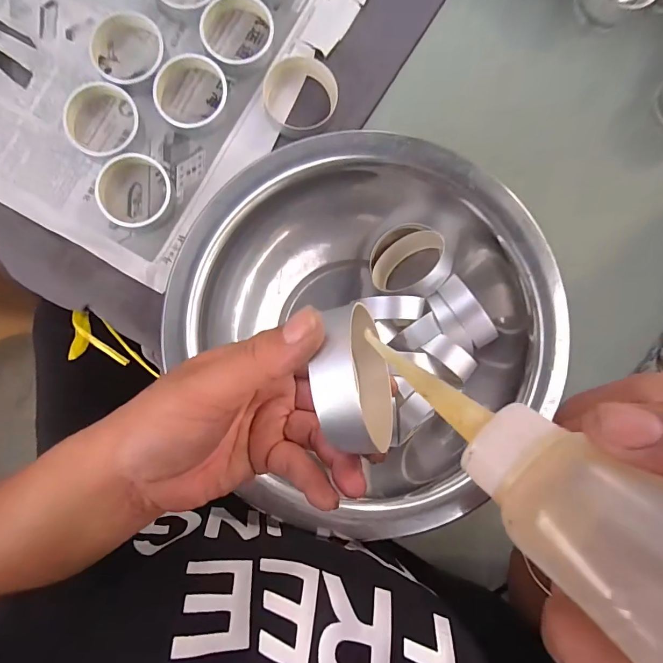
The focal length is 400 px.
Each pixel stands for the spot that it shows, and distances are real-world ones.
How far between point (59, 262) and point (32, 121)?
12.9cm

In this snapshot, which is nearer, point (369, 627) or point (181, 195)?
point (369, 627)

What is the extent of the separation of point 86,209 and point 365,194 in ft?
0.819

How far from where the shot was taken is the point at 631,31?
424mm

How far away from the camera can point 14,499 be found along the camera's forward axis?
0.188 metres

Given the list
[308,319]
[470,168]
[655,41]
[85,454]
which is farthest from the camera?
[655,41]

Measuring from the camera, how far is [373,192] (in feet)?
1.127

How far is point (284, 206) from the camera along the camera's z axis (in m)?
0.324

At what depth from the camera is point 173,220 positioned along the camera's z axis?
36.1cm

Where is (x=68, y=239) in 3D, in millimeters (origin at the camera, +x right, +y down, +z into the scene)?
(-235, -81, 345)

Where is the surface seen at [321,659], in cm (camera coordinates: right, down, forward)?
(-0.6, 18.2, 20.9)

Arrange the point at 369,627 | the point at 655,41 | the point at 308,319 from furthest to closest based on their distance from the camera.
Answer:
the point at 655,41 → the point at 369,627 → the point at 308,319

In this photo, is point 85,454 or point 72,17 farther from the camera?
point 72,17

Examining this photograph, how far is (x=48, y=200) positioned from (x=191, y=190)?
0.127 metres

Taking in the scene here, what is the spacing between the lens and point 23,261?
1.164 feet

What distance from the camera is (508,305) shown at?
1.143ft

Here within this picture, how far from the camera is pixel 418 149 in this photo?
1.067ft

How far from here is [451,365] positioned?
32.6 centimetres

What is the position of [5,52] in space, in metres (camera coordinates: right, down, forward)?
(-0.285, -0.242, 0.344)

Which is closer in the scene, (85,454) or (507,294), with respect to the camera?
(85,454)

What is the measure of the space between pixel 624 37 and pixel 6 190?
595 millimetres

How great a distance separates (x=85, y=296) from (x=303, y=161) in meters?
0.233

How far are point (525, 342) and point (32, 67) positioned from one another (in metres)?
0.489
